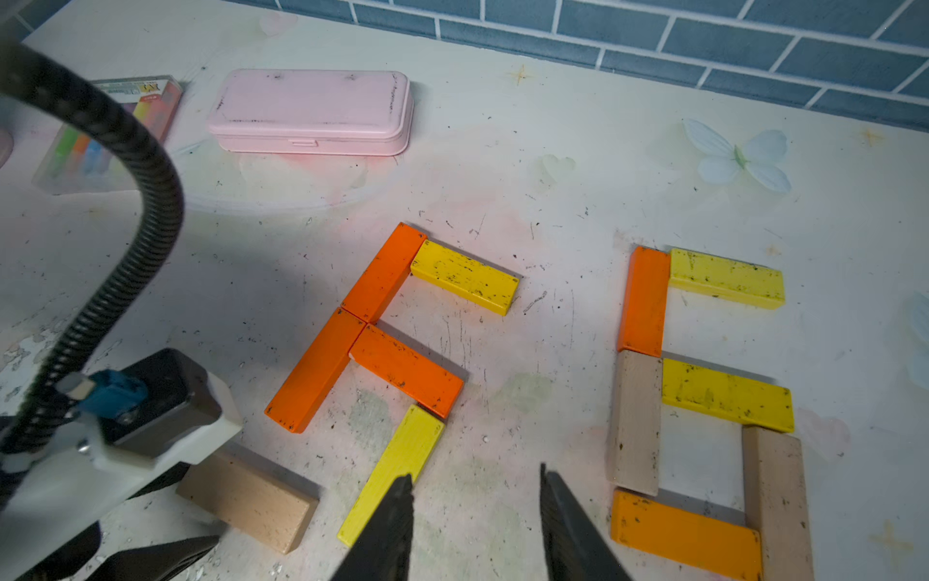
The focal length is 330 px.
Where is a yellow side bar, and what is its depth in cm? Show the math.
Pixel: (750, 402)
Opposite edges: (722, 418), (733, 375)
Size in pixels = √((733 − 722)² + (418 − 375)²) = 44 px
Actual size ≈ 3.2 cm
Depth = focal length × actual size / size in pixels = 330 × 3.2 / 44 = 24.0 cm
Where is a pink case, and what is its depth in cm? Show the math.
Pixel: (278, 112)
Opposite edges: (309, 153), (311, 70)
Size in pixels = √((311 − 309)² + (153 − 70)²) = 83 px
Actual size ≈ 8.8 cm
Depth = focal length × actual size / size in pixels = 330 × 8.8 / 83 = 35.0 cm
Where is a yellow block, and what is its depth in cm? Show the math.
Pixel: (479, 283)
Opposite edges: (416, 256), (513, 298)
Size in pixels = √((513 − 416)² + (298 − 256)²) = 106 px
Actual size ≈ 9.1 cm
Depth = focal length × actual size / size in pixels = 330 × 9.1 / 106 = 28.3 cm
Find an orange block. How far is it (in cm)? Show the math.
Pixel: (295, 404)
Opposite edges: (300, 359), (335, 382)
Size in pixels = √((335 − 300)² + (382 − 359)²) = 42 px
Actual size ≈ 3.2 cm
Depth = focal length × actual size / size in pixels = 330 × 3.2 / 42 = 25.1 cm
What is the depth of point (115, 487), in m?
0.129
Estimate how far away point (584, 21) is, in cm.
38.2
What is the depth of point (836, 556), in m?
0.212
